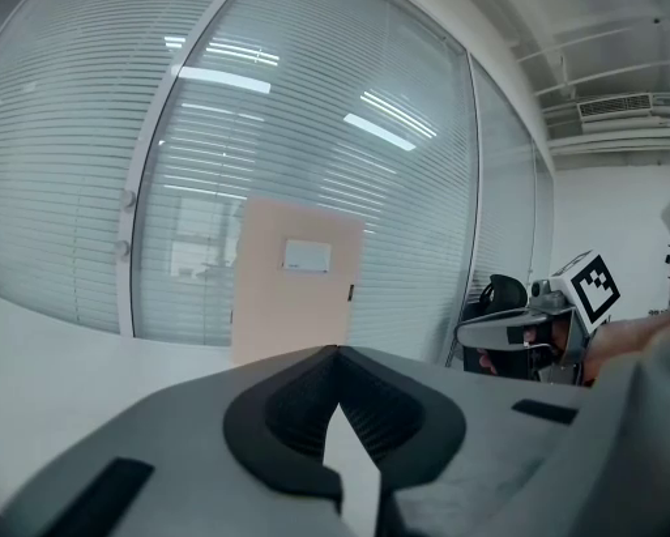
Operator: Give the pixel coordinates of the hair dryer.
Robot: I can't see the hair dryer here.
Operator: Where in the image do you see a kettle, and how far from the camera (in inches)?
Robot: I can't see the kettle here.
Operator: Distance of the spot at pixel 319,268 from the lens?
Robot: 15.1 inches
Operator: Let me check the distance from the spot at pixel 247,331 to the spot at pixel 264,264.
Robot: 5.2 inches
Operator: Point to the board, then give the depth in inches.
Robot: 294,288, 14.6 inches
